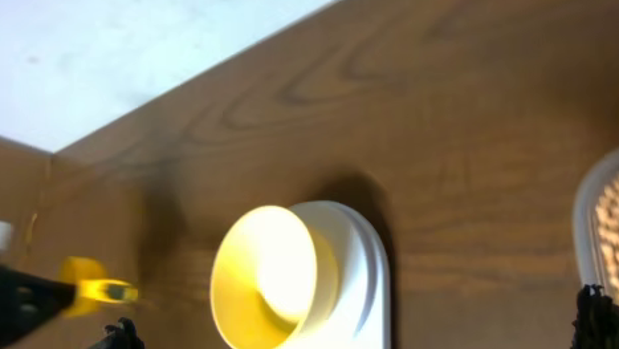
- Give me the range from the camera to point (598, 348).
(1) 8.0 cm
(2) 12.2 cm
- 1
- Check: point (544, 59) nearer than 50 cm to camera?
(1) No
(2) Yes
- 2
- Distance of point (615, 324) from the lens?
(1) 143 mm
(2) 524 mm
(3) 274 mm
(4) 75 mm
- 4
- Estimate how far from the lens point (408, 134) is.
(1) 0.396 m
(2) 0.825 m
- 1
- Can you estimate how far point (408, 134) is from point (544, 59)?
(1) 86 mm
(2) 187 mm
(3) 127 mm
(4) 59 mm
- 3
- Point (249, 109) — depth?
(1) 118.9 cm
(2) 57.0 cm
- 2
